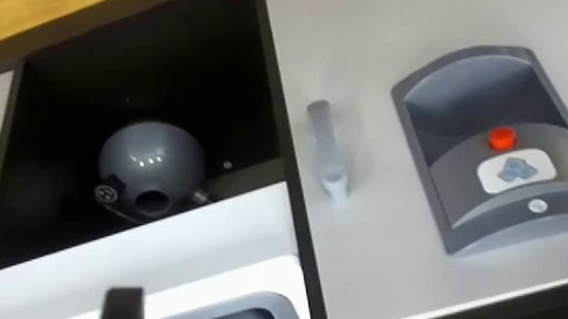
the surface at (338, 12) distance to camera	30.3 inches
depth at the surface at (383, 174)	23.4 inches
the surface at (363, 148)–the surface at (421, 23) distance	6.2 inches
